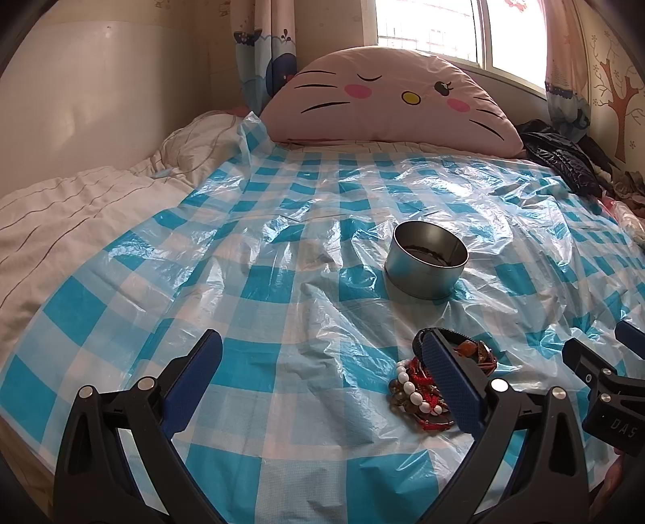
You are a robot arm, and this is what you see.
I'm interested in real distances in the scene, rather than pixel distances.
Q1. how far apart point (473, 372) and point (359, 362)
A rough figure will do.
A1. 14 cm

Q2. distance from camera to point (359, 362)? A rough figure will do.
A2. 20 cm

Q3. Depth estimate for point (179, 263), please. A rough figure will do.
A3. 28 cm

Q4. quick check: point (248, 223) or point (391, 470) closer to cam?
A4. Point (391, 470)

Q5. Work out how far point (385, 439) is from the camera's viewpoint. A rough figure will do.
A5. 12 cm

